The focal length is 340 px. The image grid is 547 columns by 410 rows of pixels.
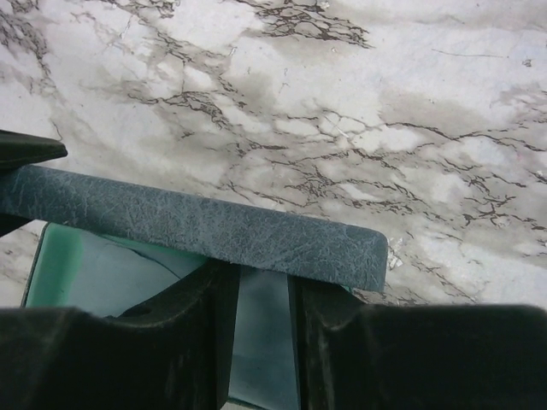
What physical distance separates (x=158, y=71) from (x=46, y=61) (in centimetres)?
8.1

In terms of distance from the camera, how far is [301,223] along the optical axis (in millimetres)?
94

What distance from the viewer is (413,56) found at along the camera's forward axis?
7.12 inches

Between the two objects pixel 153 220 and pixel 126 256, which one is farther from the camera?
pixel 126 256

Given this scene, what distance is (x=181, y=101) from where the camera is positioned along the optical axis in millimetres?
198

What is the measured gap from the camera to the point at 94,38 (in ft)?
0.703

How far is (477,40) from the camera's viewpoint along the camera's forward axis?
17.7 cm

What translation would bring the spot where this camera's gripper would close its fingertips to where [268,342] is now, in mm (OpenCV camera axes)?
(2, 47, 16)

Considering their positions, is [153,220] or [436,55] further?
[436,55]

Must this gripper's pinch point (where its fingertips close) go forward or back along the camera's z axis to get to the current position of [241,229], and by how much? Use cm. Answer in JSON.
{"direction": "back", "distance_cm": 5.4}

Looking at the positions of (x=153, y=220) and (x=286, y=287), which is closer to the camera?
(x=153, y=220)

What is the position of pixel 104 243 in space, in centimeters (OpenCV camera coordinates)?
(-9.4, 1.9, 18.2)

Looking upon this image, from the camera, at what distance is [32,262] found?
19.8 cm

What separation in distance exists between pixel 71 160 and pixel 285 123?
0.436 ft

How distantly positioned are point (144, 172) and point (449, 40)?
0.607ft

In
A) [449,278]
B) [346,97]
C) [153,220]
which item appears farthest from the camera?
[346,97]

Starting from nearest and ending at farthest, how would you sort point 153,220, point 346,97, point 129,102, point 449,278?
1. point 153,220
2. point 449,278
3. point 346,97
4. point 129,102

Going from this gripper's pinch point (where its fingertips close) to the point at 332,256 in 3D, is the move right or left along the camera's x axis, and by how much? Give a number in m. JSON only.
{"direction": "right", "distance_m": 0.021}

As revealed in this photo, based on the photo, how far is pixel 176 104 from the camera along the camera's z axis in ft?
0.650

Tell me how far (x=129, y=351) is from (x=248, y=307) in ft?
0.405

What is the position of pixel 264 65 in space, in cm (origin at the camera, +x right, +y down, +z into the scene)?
(-0.7, -8.2, 19.3)

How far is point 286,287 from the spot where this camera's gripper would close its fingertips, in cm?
2.7

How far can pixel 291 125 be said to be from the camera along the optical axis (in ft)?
0.609

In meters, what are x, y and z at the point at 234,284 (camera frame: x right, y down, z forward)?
(-0.016, 0.030, 0.129)

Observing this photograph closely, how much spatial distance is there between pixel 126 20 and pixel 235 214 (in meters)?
0.189

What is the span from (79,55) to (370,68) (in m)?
0.183

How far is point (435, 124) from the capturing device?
0.174 meters
